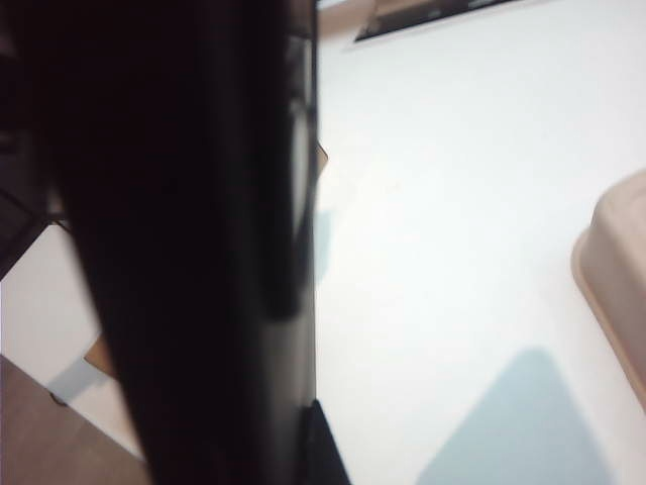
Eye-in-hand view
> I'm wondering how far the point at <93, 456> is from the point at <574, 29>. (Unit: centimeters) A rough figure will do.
164 centimeters
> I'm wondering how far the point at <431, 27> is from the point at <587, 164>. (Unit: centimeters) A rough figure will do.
32 centimeters
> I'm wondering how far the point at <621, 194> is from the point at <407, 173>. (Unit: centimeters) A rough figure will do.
20 centimeters
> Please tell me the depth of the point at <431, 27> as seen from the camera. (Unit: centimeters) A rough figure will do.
57 centimeters
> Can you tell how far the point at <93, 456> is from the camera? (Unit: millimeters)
1436 millimeters
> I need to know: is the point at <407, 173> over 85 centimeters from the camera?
no
